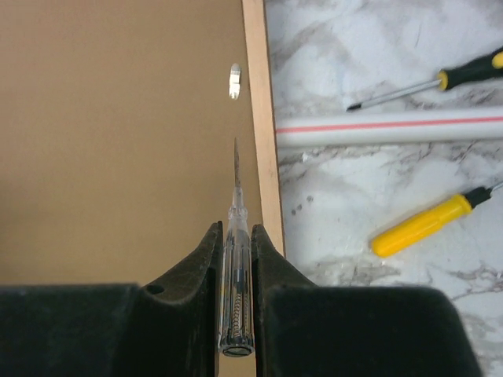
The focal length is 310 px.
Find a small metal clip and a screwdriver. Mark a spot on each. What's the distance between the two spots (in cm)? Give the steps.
Small metal clip: at (234, 78), depth ≈ 24.2 cm
Screwdriver: at (423, 224), depth ≈ 24.7 cm
Offset across the image ≈ 19.1 cm
Depth offset = 24.7 − 24.2 = 0.5 cm
Total distance = √(offset across the image² + depth offset²) = √(19.1² + 0.5²) = 19.1 cm
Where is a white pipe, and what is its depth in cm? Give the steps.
Location: (470, 123)
Opposite edges: (389, 113), (390, 142)
Span in pixels = √((390 − 389)² + (142 − 113)²) = 29 px
Actual span ≈ 2.3 cm
Distance from the camera = focal length × actual span / span in pixels = 310 × 2.3 / 29 = 24.6 cm
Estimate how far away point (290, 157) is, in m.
0.28
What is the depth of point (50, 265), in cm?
28.9
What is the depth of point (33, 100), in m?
0.26
